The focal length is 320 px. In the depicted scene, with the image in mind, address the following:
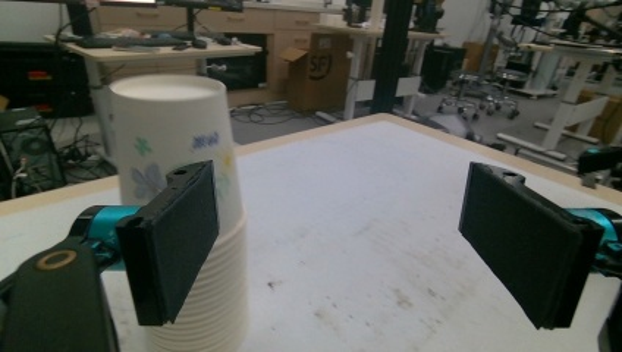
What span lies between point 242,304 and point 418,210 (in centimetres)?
26.6

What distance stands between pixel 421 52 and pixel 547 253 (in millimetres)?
2978

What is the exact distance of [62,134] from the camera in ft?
6.68

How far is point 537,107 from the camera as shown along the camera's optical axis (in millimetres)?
3703

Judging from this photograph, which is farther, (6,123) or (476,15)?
(476,15)

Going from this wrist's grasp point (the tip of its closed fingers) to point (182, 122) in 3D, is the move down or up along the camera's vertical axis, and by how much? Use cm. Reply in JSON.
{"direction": "up", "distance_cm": 3.1}

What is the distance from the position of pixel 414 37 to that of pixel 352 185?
2314 mm

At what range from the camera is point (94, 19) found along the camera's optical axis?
1466mm

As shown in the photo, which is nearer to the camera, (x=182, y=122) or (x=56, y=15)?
(x=182, y=122)

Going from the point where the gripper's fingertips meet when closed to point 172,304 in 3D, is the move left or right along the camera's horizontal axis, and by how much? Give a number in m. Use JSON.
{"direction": "left", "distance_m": 0.041}

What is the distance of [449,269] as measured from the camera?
0.32 metres

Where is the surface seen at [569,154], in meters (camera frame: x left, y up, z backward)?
(-1.947, 0.158, -2.376)

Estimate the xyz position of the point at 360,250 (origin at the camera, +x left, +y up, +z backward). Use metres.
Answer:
(-0.051, -0.077, -0.332)

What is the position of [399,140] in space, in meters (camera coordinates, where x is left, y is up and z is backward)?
(-0.174, 0.070, -0.626)

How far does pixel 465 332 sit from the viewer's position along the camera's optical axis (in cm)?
25.4

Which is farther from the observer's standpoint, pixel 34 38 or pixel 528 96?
pixel 528 96

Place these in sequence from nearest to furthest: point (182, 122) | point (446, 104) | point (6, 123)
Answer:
point (182, 122) < point (6, 123) < point (446, 104)

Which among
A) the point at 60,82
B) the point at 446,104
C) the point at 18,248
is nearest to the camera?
the point at 18,248

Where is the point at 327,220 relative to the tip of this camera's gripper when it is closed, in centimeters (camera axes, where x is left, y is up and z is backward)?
(-1.0, -4.5, -25.8)

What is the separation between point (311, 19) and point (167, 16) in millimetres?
1309

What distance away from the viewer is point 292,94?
111.73 inches

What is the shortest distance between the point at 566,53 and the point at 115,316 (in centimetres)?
180.0

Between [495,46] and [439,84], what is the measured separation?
1.07 metres

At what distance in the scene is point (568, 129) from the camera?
2.81 m

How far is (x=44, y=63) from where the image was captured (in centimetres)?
210.3

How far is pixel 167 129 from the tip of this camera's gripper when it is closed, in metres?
0.08

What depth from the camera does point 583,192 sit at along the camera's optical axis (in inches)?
19.56
